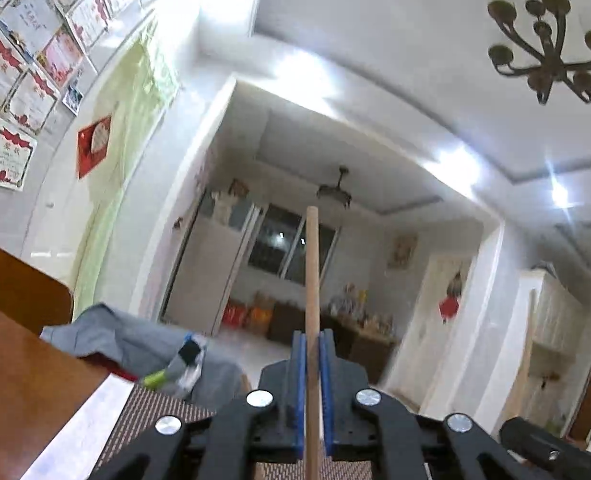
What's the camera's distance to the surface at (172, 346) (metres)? 0.599
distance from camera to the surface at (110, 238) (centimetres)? 189.7
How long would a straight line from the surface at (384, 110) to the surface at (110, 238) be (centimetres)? 235.9
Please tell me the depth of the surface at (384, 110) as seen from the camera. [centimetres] 218.7
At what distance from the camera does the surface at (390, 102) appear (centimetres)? 207.8
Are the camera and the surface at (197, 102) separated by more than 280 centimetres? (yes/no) no
